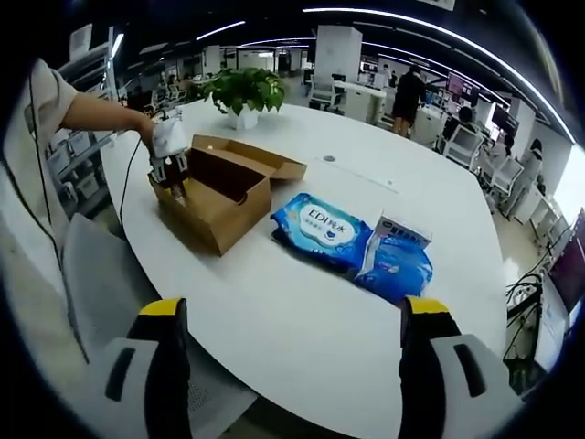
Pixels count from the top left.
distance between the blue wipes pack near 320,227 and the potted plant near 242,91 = 642 mm
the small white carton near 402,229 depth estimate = 327 mm
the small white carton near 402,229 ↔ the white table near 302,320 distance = 247 mm
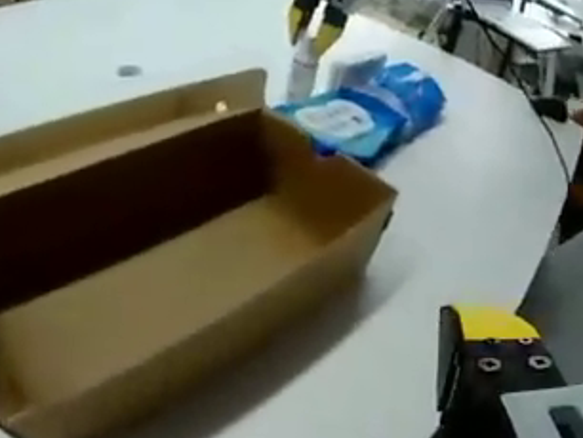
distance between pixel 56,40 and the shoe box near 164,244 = 554 mm
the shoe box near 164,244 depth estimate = 335 mm
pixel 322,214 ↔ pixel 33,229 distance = 241 mm
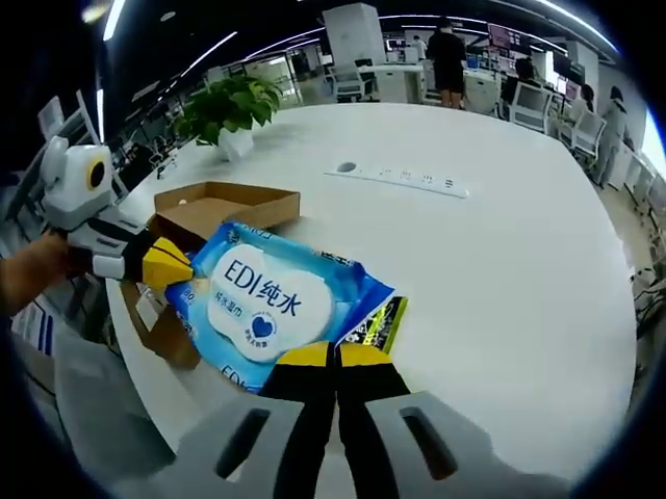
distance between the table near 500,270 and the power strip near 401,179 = 241 mm
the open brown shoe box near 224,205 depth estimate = 402 mm
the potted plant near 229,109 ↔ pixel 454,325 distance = 734 mm
